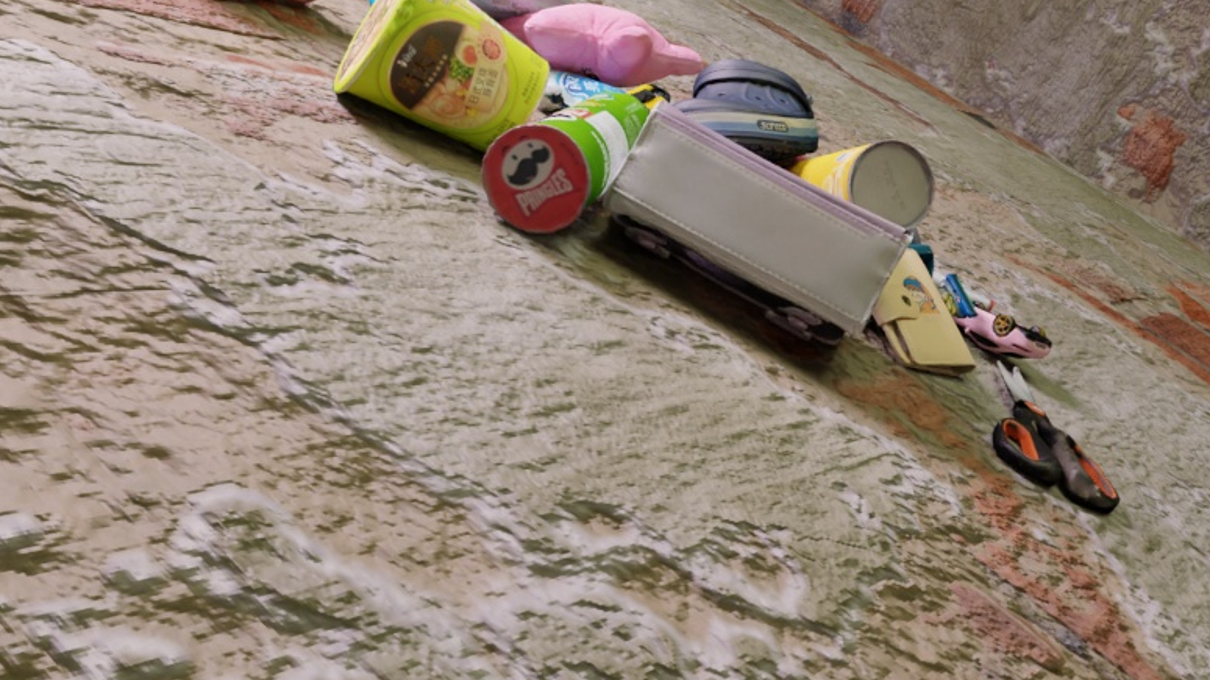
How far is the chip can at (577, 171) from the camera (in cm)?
102.4
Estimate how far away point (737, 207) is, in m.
0.964
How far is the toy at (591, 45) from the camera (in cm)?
134.3
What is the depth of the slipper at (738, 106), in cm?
120.2
